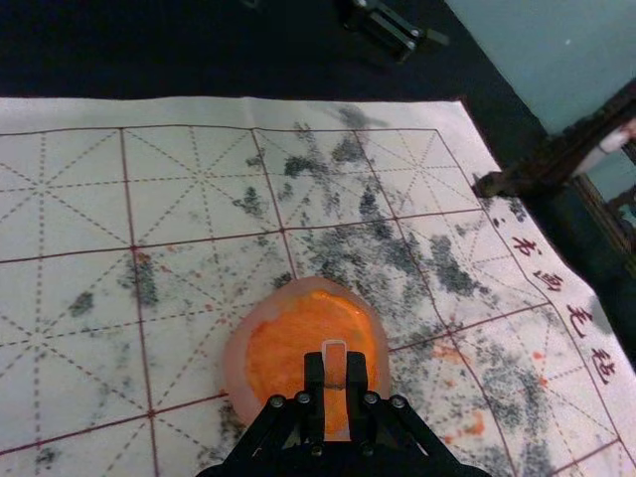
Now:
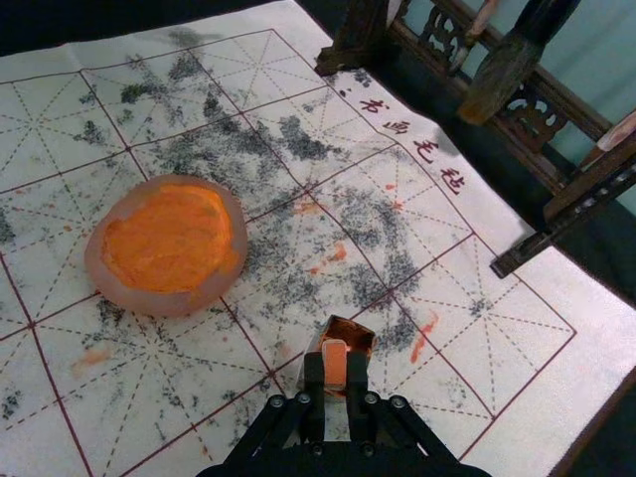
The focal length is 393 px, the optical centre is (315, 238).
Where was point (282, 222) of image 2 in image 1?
[419, 363]
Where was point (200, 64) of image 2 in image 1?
[363, 150]
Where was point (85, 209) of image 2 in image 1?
[229, 289]
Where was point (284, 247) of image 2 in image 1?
[418, 397]
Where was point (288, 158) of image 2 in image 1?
[435, 286]
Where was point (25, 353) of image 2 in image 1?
[139, 450]
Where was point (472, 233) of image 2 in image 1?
[617, 438]
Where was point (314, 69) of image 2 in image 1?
[472, 186]
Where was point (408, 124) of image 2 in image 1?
[561, 281]
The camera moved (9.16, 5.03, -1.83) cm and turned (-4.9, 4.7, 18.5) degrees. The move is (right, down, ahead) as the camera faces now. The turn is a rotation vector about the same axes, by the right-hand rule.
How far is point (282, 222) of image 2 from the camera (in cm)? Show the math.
Match in image 1: (419, 363)
Lens distortion: small
Without the rotation = (419, 363) rotated by (4.9, -4.7, -18.5) degrees = (411, 293)
Parallax in x = 411 − 282 = 129 px
Pixels from centre = 411 − 315 = 96 px
Depth = (focal length × move right − pixels from centre × move ahead) ÷ parallax = (393 × 9.16 − 96 × (-1.83)) ÷ 129 = (3599.88 − (-175.68)) ÷ 129 = 3775.56 ÷ 129 = 29.3 cm
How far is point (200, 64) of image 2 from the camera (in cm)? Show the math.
Match in image 1: (363, 150)
Lens distortion: small
Without the rotation = (363, 150) rotated by (4.9, -4.7, -18.5) degrees = (295, 109)
Parallax in x = 295 − 200 = 95 px
Pixels from centre = 295 − 315 = -20 px
Depth = (focal length × move right − pixels from centre × move ahead) ÷ parallax = (393 × 9.16 − (-20) × (-1.83)) ÷ 95 = (3599.88 − 36.6) ÷ 95 = 3563.28 ÷ 95 = 37.5 cm
